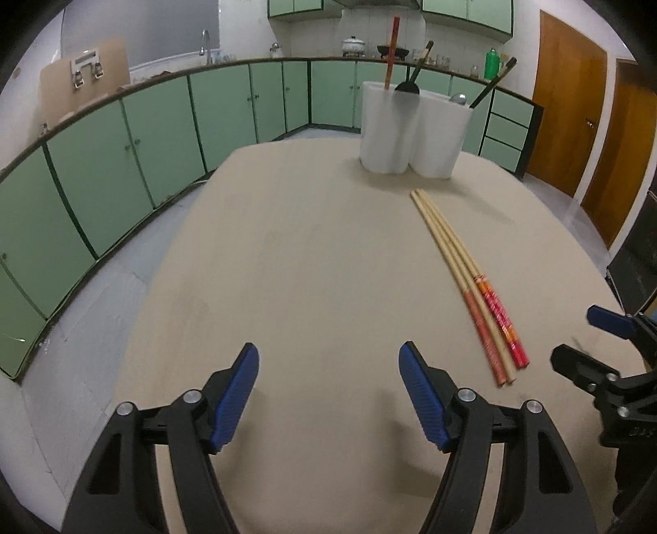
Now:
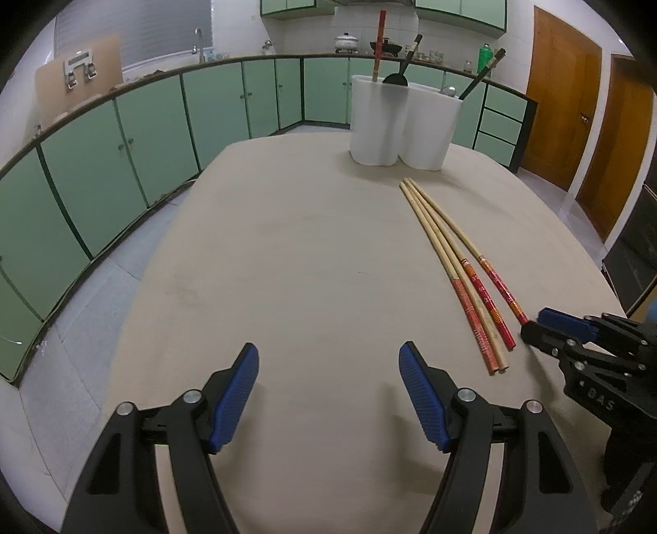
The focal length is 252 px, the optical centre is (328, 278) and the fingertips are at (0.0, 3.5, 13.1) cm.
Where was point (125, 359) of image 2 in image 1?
[130, 365]
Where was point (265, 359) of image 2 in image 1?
[267, 365]
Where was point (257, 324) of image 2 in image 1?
[261, 330]
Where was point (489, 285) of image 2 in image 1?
[500, 298]
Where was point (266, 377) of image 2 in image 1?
[266, 384]
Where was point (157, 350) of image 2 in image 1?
[162, 356]
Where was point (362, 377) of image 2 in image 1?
[364, 384]
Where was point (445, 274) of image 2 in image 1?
[455, 286]
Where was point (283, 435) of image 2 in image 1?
[283, 440]
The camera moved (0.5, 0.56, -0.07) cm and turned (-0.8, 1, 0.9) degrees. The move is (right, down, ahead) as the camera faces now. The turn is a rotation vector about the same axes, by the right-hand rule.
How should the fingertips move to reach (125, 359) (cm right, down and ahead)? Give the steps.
Match in image 1: (130, 365)
Lens distortion: too large to triangulate
Depth by eye ≈ 13.0 cm
Right of the camera ≈ -14.6 cm
Down from the camera ≈ 5.8 cm
Offset = (right, down, depth) − fingertips = (-14.6, 5.8, 13.0) − (0.0, 3.5, 13.1) = (-14.6, 2.3, -0.1) cm
Would closing now pinch that exact spot? no
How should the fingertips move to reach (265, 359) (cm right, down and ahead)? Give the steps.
Match in image 1: (267, 365)
Lens distortion: small
With the camera's turn undone = (267, 365) rotated by (0.8, -1, -0.9) degrees = (264, 362)
Shift in y = 362 − 359 = 3 px, too small to triangulate
Depth by eye ≈ 14.0 cm
Right of the camera ≈ -3.7 cm
Down from the camera ≈ 4.7 cm
Offset = (right, down, depth) − fingertips = (-3.7, 4.7, 14.0) − (0.0, 3.5, 13.1) = (-3.7, 1.2, 0.9) cm
Would closing now pinch that exact spot? maybe
